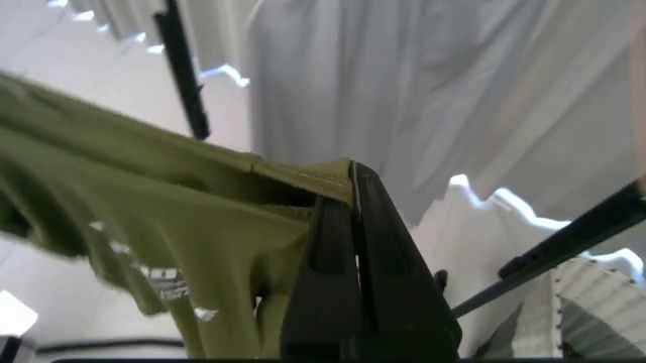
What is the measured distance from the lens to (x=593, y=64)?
32.42 inches

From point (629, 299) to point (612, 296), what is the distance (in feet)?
0.089

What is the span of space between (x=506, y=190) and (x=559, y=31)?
0.624 metres

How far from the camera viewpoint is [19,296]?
944 mm

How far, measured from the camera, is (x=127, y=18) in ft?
5.164

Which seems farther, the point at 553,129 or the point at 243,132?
the point at 243,132

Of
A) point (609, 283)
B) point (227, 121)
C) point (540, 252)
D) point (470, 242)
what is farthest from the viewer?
point (227, 121)

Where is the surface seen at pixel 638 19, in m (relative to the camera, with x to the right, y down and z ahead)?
(0.720, -0.364, 0.728)

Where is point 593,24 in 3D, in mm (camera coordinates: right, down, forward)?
(664, -379, 781)

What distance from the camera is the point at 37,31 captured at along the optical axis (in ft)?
5.384

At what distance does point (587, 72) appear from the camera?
0.840m

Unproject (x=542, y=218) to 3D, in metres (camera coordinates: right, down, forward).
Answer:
(0.874, 0.147, 1.266)

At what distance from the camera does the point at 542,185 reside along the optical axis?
116.7 cm

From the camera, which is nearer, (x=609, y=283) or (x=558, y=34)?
(x=609, y=283)

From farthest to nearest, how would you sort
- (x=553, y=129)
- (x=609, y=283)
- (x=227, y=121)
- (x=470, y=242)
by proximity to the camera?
(x=227, y=121) → (x=470, y=242) → (x=553, y=129) → (x=609, y=283)

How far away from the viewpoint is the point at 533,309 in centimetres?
67.5

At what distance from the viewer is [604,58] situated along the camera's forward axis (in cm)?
80.2

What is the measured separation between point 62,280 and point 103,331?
0.724ft

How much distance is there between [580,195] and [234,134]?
1314 mm

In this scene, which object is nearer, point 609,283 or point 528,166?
point 609,283

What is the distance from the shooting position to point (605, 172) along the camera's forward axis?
1.014 m

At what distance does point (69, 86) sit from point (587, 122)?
6.494 feet

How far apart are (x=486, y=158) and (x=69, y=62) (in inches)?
74.62
